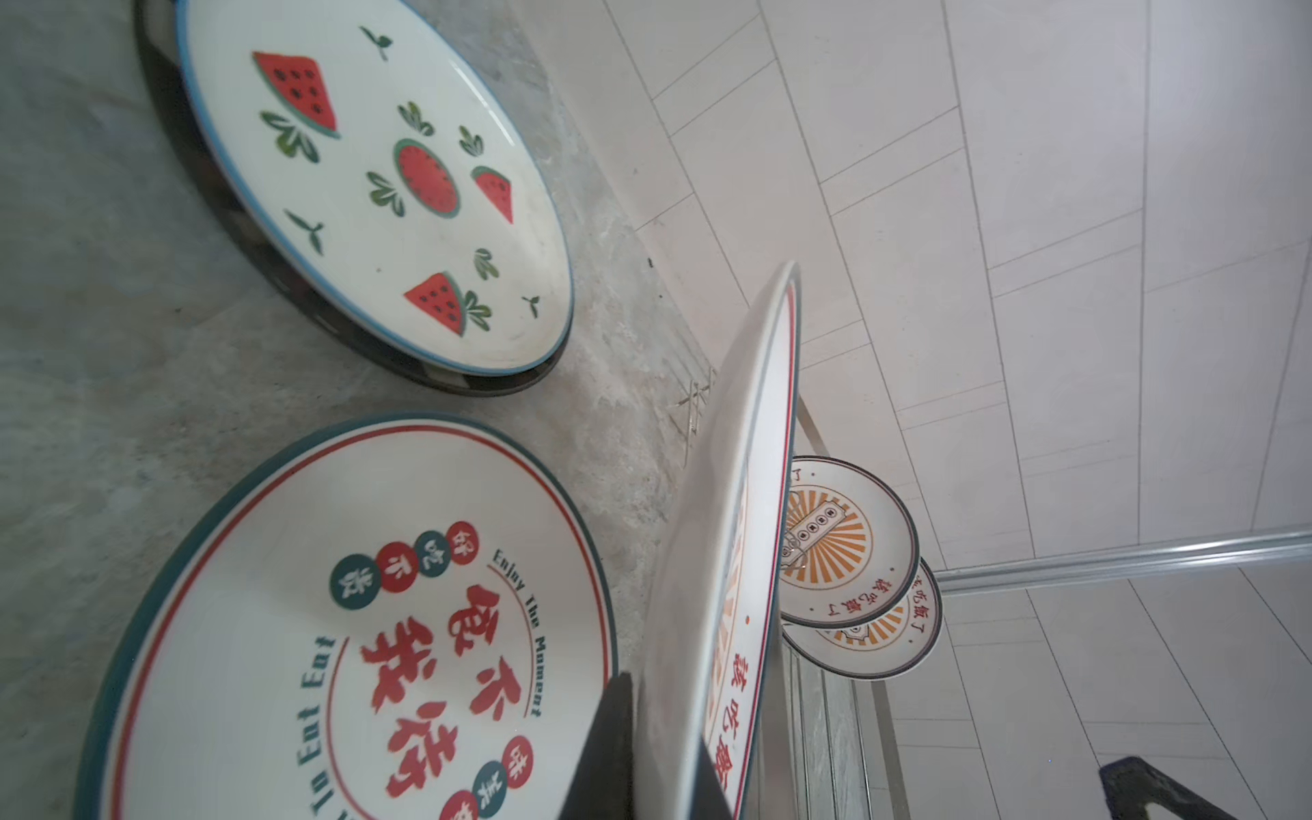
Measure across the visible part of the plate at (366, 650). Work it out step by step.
Real size ~ 19.0 cm
Edges: (134, 617), (611, 617)
Size in pixels = 611 - 134 = 477 px
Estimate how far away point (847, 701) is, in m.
0.760
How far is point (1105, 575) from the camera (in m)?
0.744
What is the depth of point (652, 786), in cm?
6.4
